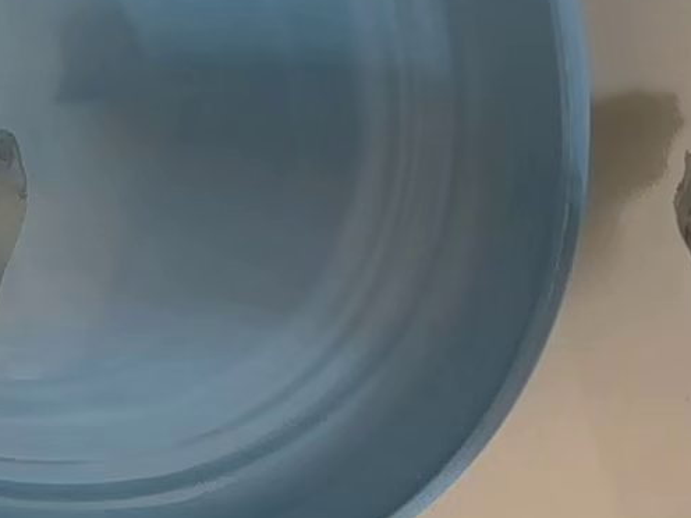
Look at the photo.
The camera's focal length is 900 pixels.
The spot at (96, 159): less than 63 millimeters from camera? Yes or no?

no

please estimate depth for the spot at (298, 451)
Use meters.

Close to 0.157 meters.

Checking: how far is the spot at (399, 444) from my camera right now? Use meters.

0.143 meters.

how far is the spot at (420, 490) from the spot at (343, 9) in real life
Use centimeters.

They're about 7.2 centimeters apart.

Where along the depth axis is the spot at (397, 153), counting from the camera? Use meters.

Maybe 0.143 meters.

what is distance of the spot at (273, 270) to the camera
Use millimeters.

It's roughly 153 millimeters from the lens.

